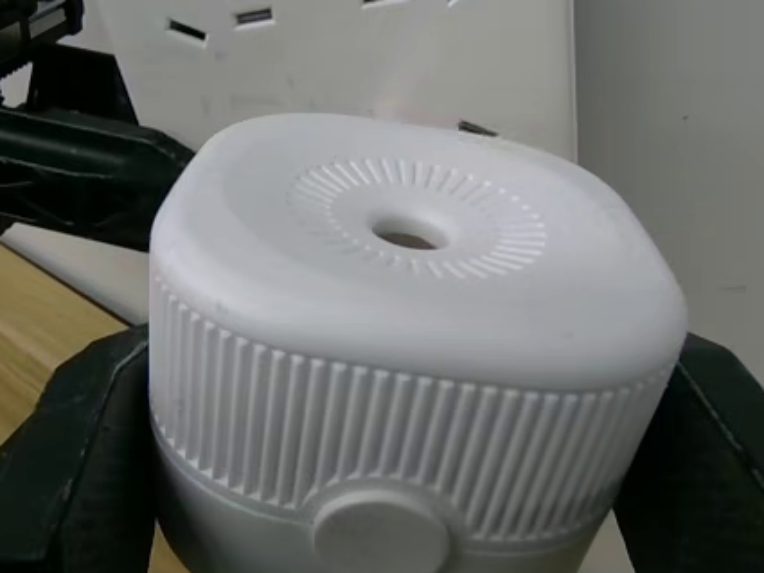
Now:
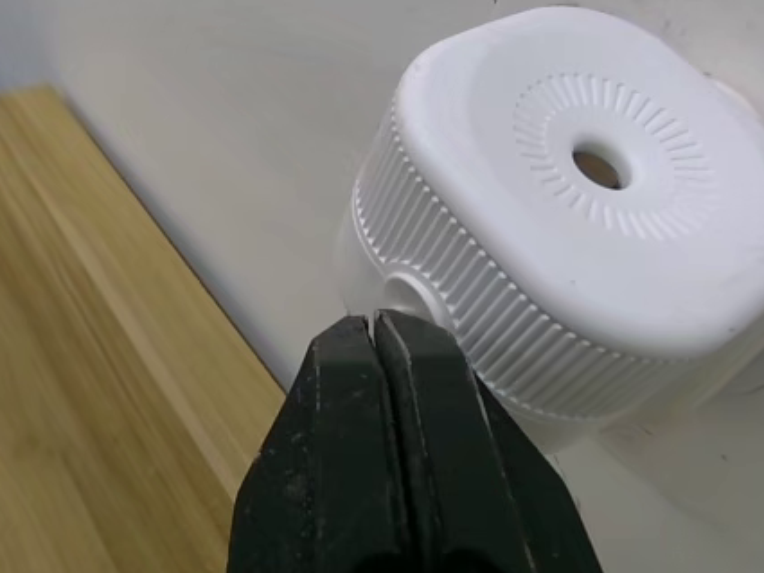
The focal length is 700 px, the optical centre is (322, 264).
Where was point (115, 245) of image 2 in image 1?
[54, 327]
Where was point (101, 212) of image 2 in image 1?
[33, 304]
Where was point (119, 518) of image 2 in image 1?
hidden
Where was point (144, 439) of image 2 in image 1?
hidden
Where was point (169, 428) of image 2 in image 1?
hidden
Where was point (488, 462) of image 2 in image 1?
on the gripper
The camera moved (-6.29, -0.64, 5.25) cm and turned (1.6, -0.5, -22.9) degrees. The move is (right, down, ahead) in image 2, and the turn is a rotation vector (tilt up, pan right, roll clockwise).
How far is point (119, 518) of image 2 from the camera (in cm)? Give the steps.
In image 1: hidden, so can't triangulate
Depth by eye ≈ 33.7 cm
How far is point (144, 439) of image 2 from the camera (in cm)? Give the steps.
In image 1: hidden, so can't triangulate
Depth by eye ≈ 37.0 cm
